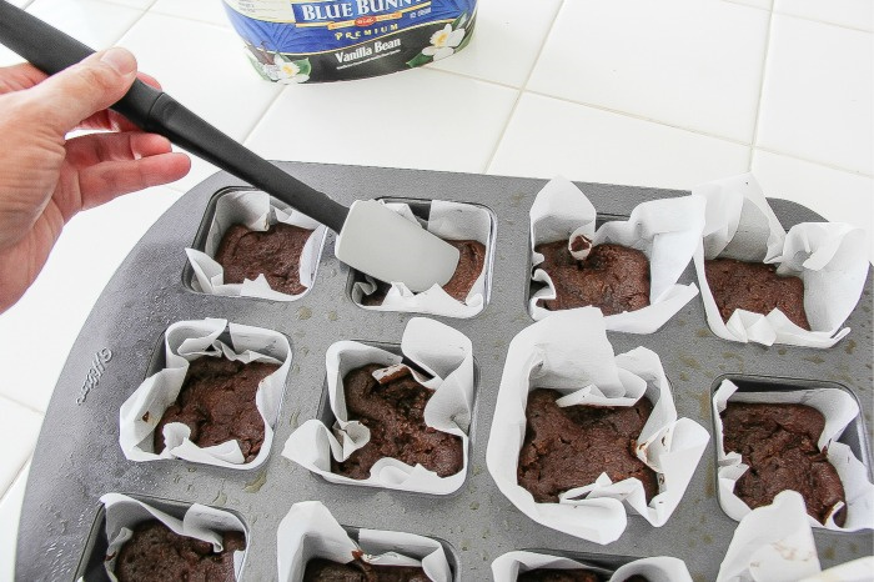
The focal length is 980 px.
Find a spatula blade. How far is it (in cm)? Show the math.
Location: (393, 247)
Edge pixels: (343, 225), (453, 272)
Size in pixels = sqrt((453 - 343)**2 + (272 - 225)**2) = 120 px
True size ~ 5.6 cm
Depth = focal length * true size / size in pixels = 980 * 5.6 / 120 = 45.7 cm
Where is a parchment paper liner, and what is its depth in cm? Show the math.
Location: (598, 385)
Edge pixels: (536, 325), (653, 525)
Size in pixels = sqrt((653 - 536)**2 + (525 - 325)**2) = 232 px
True size ~ 9.5 cm
Depth = focal length * true size / size in pixels = 980 * 9.5 / 232 = 40.1 cm
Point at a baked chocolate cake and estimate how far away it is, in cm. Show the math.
Location: (581, 446)
Edge pixels: (520, 451), (636, 443)
Size in pixels = sqrt((636 - 520)**2 + (451 - 443)**2) = 116 px
True size ~ 4.9 cm
Depth = focal length * true size / size in pixels = 980 * 4.9 / 116 = 41.4 cm
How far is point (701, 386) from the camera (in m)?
0.421
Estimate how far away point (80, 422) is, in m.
0.431
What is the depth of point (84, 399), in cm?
43.7
